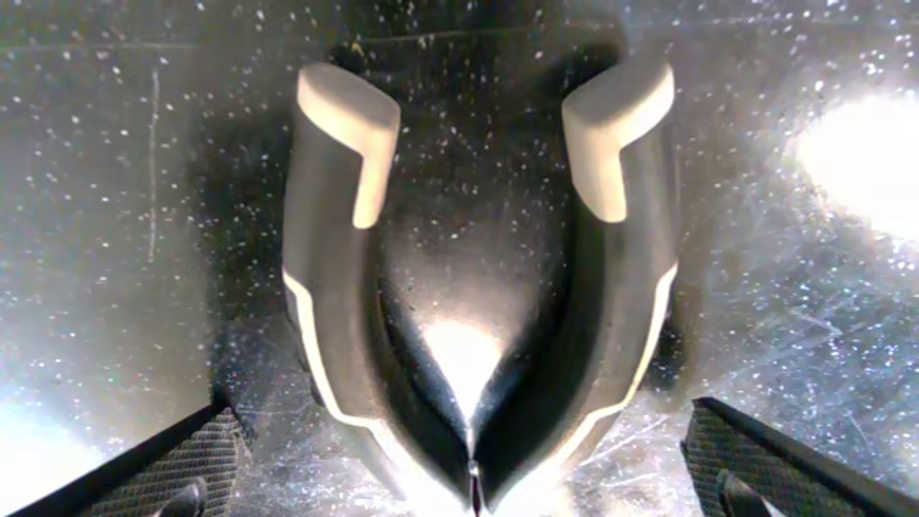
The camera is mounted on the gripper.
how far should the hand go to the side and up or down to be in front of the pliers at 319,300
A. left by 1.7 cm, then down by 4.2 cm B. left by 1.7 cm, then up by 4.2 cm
B.
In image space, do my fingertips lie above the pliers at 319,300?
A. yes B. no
B.
